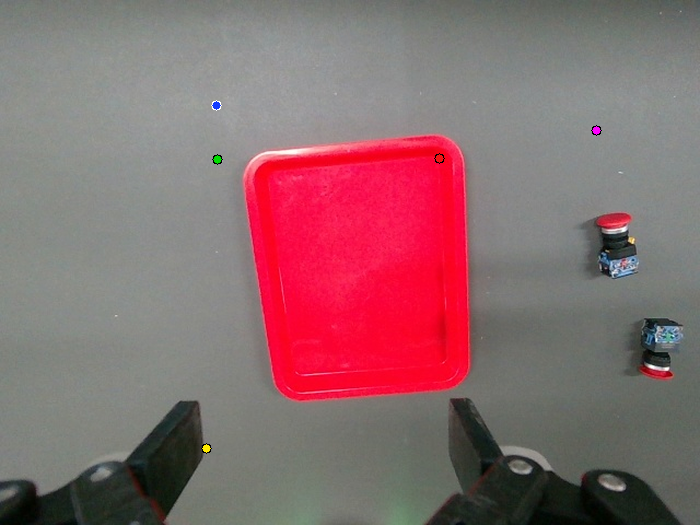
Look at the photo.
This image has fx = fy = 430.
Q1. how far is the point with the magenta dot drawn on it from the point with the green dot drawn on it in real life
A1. about 47.2 centimetres

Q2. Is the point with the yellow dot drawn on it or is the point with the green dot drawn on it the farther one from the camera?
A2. the point with the yellow dot drawn on it

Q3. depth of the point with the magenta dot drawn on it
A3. about 51.9 centimetres

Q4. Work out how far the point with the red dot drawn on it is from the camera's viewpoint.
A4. about 51.7 centimetres

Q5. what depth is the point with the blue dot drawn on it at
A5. about 51.3 centimetres

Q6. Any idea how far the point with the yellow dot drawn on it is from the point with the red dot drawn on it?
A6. about 53.2 centimetres

